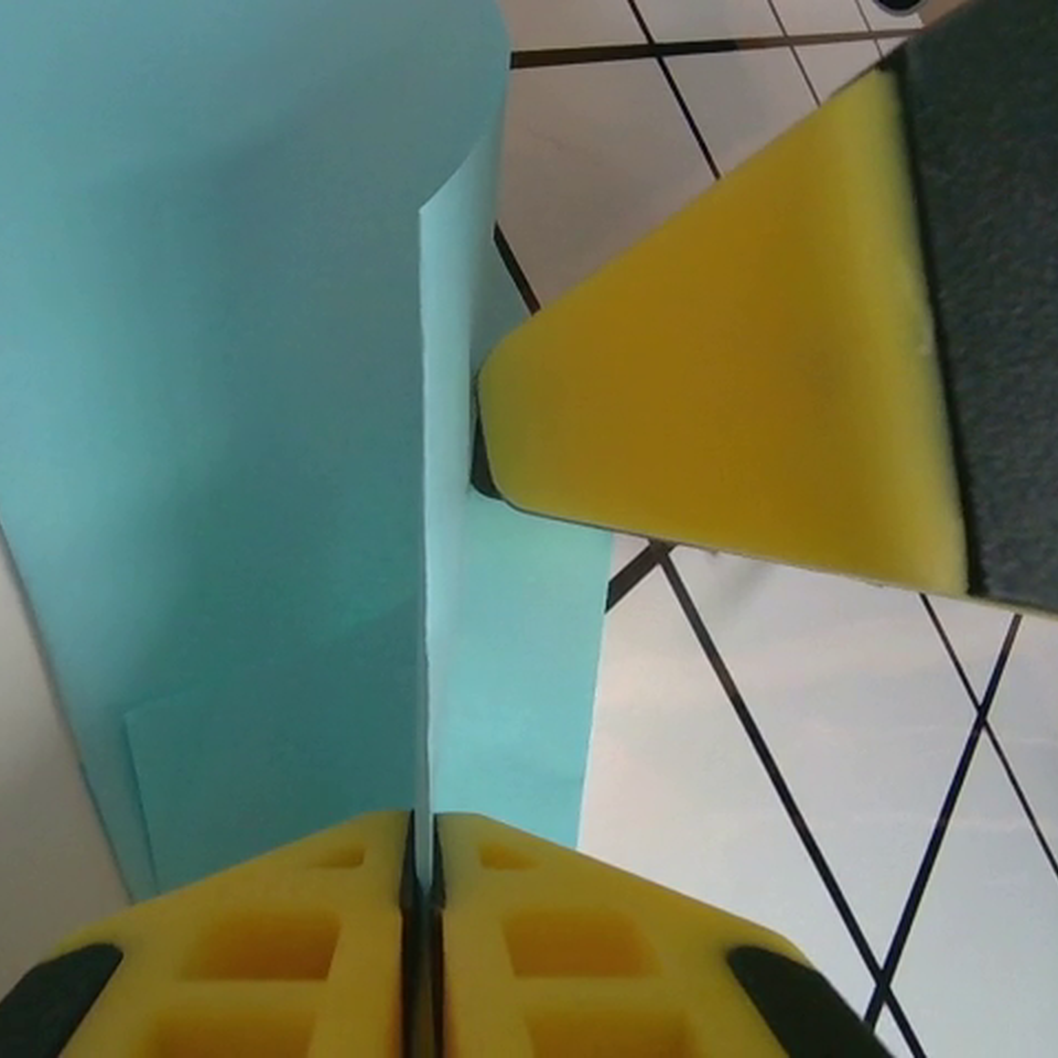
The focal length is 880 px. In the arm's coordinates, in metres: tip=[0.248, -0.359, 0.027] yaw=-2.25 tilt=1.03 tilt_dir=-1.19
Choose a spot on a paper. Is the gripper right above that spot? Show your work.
Paper: pixel (199, 296)
Where the gripper would land: (331, 855)
Error right in the image: about -0.026 m
Error up in the image: about 0.070 m
Image right, in the arm's axes = (cos(yaw), sin(yaw)) = (cos(-2.25), sin(-2.25)) = (-0.628, -0.778)
Image up, in the arm's axes = (-sin(yaw), cos(yaw)) = (0.778, -0.628)
Move = error right * image right + error up * image up = -0.026 * (-0.628, -0.778) + 0.070 * (0.778, -0.628) = (0.071, -0.024) m
Target = tip + move = (0.248, -0.359) + (0.071, -0.024) = (0.319, -0.383) m
Length of the move = sqrt(0.071^2 + (-0.024)^2) = 0.075 m
Lined up (within 0.02 m)? 0.075 >= 0.02, so no
